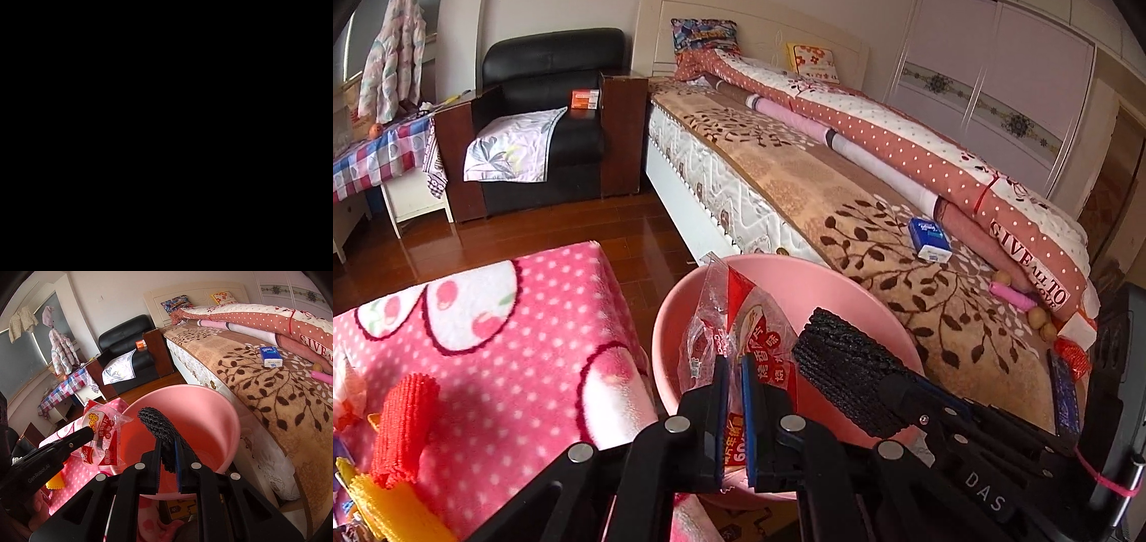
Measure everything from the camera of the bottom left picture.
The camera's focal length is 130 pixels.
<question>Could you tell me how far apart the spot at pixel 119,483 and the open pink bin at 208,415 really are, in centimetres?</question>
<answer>They're about 24.2 centimetres apart.</answer>
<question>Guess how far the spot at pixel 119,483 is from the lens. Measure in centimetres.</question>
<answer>Depth: 6.1 centimetres.</answer>
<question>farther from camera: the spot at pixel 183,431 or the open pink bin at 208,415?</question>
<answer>The spot at pixel 183,431 is the more distant one.</answer>
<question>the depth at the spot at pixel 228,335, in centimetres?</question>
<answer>Looks like 48.1 centimetres.</answer>
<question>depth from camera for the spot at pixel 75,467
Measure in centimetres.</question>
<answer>Roughly 23.6 centimetres.</answer>
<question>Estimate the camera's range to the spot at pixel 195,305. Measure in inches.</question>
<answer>Around 53.4 inches.</answer>
